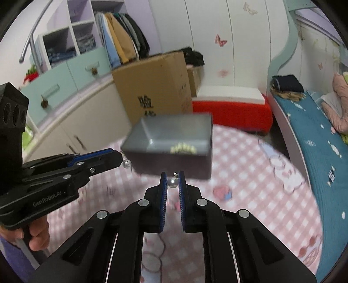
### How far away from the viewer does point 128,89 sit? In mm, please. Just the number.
852

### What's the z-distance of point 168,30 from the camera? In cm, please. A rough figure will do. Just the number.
101

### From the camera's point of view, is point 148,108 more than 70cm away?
yes

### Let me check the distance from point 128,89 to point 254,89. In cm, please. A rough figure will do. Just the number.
121

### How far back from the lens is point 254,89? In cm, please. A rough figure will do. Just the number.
112

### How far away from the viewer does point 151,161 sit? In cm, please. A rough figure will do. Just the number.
21

